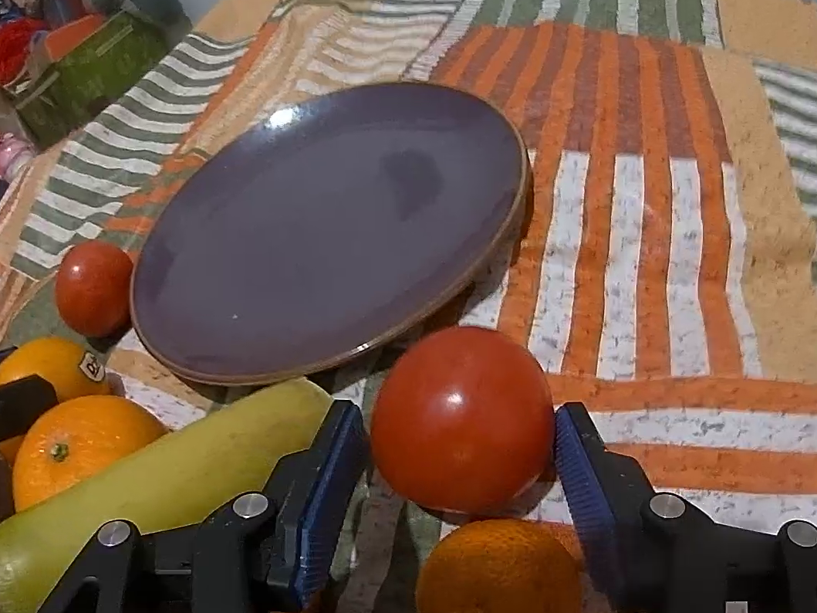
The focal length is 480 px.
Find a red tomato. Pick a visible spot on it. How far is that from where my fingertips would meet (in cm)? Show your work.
Where the fingertips would meet: at (458, 431), depth ≈ 12.9 cm
Red tomato: at (461, 430), depth ≈ 9.4 cm
Forward = object depth - fingertip depth = 9.4 - 12.9 = -3.5 cm
Right of the fingertips ≈ 0.0 cm
Down from the fingertips ≈ -1.0 cm
Distance = sqrt(forward^2 + right^2 + down^2) = sqrt((-3.5)^2 + 0.0^2 + (-1.0)^2) = 3.6 cm
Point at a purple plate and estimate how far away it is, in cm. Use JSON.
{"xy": [359, 207], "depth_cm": 21.2}
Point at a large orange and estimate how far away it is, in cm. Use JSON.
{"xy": [75, 371], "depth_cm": 14.5}
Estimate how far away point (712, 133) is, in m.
0.20
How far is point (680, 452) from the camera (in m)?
0.12
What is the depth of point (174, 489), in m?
0.09
